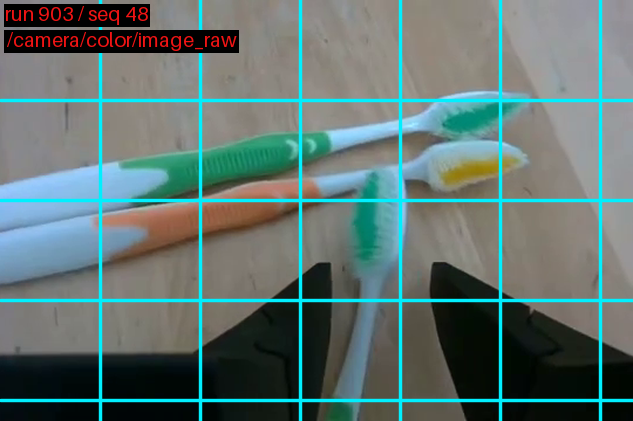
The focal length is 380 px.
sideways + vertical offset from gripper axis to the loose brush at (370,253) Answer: 0.1 in to the left; 0.4 in up
